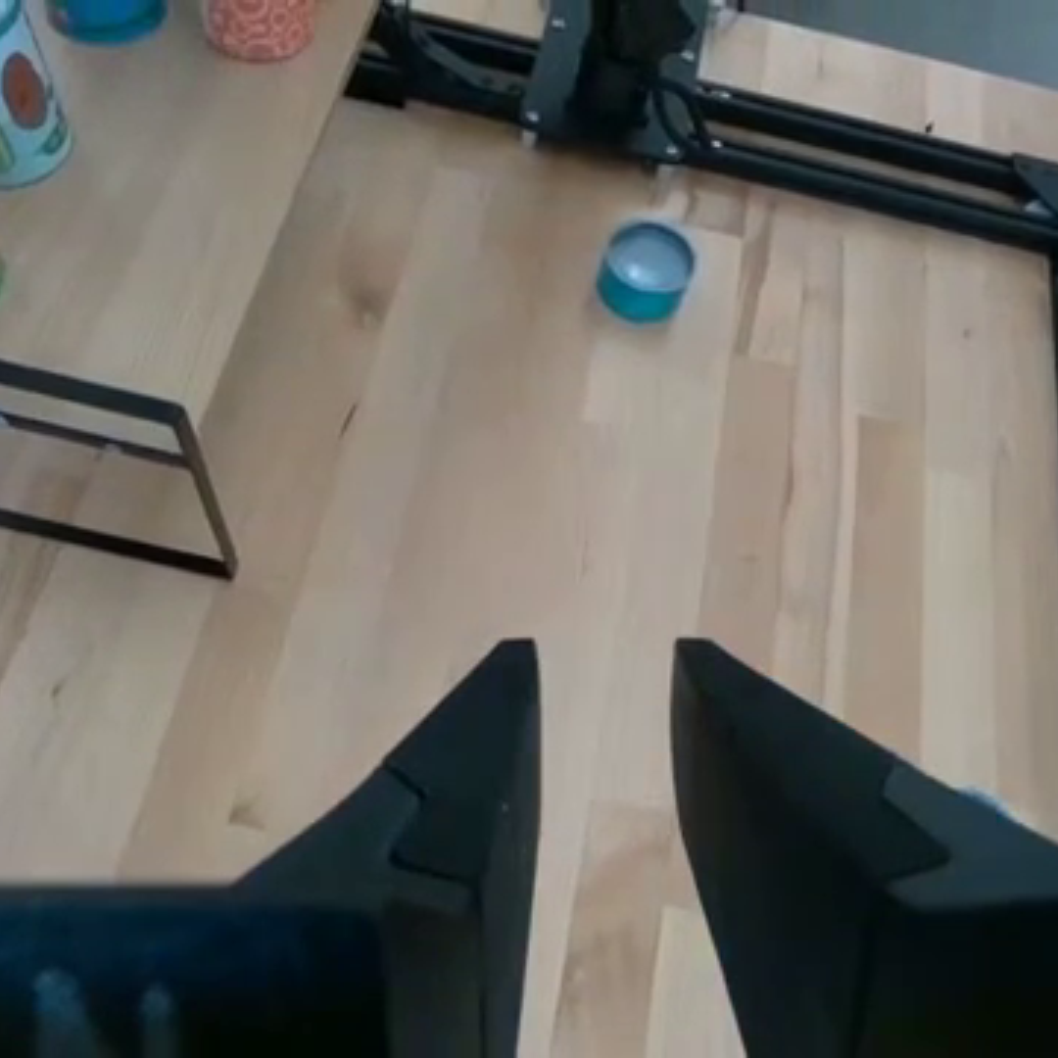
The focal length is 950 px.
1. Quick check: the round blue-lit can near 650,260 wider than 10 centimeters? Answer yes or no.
no
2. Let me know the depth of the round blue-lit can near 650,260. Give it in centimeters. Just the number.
67
